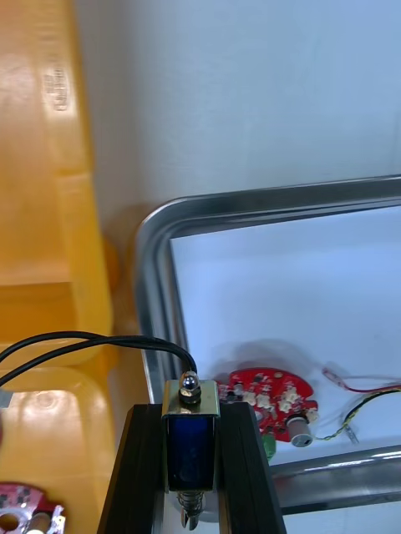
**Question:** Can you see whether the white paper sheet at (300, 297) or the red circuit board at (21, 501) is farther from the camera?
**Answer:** the red circuit board

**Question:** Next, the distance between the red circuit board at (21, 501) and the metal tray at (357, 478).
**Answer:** 281 millimetres

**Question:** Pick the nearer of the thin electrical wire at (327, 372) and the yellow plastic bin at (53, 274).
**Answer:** the yellow plastic bin

